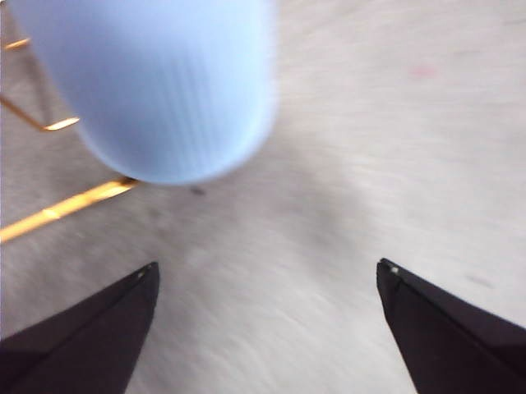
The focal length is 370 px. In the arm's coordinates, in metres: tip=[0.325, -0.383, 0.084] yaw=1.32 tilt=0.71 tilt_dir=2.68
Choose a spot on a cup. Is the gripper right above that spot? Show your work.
Cup: at (165, 91)
Going straight down, the gripper lands at: (247, 289)
Offset right in the image ~ -0.036 m
Offset up in the image ~ 0.049 m
Image right, in the arm's axes = (cos(yaw), sin(yaw)) = (cos(1.32), sin(1.32)) = (0.248, 0.969)
Image up, in the arm's axes = (-sin(yaw), cos(yaw)) = (-0.969, 0.248)
Move = offset right * image right + offset up * image up = -0.036 * (0.248, 0.969) + 0.049 * (-0.969, 0.248) = (-0.056, -0.023) m
New position = tip + move = (0.325, -0.383) + (-0.056, -0.023) = (0.269, -0.406) m
Length of the move = sqrt((-0.056)**2 + (-0.023)**2) = 0.061 m
Lined up (within 0.02 m)? 0.061 >= 0.02, so no
